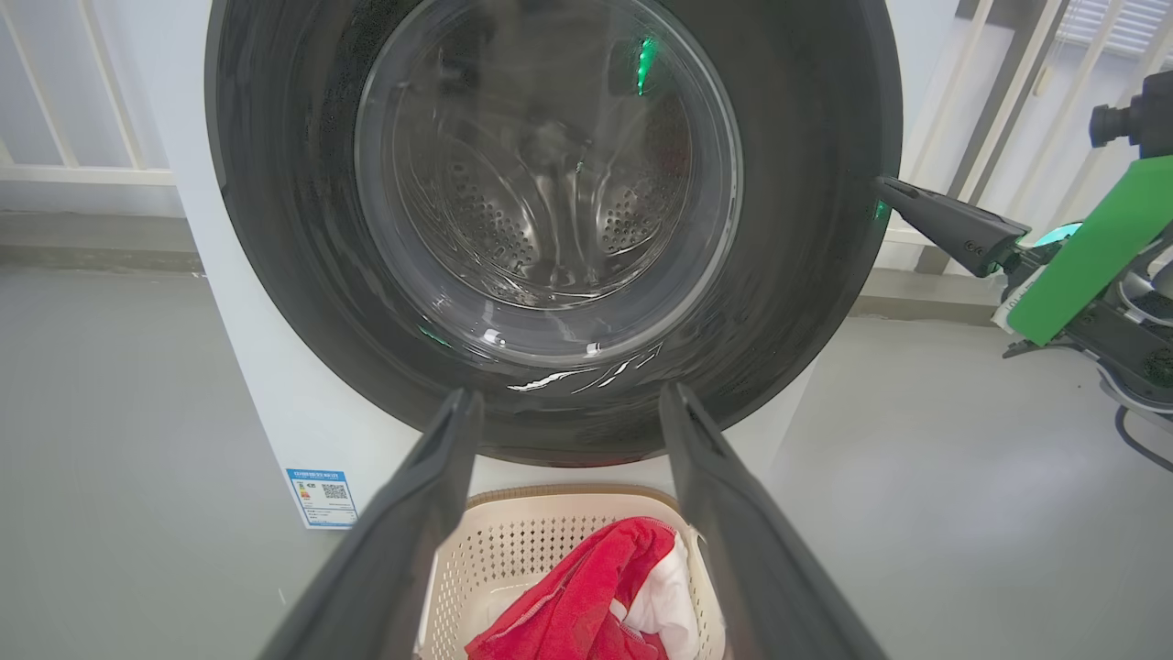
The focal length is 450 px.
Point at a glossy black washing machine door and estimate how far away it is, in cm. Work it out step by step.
Location: (806, 228)
Endpoints: (236, 233), (882, 233)
Size in the image = 882 - 236 = 646 px
Actual size ≈ 47.7 cm
Depth = focal length · actual size / size in the image = 450 · 47.7 / 646 = 33.2 cm
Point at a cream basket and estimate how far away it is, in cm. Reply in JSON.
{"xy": [513, 551], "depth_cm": 53.8}
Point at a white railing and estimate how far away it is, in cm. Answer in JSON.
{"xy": [1017, 82], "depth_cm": 119.3}
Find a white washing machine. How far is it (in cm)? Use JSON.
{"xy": [275, 368], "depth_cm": 44.1}
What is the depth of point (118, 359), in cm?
87.2
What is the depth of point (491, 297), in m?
0.460
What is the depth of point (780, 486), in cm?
72.7
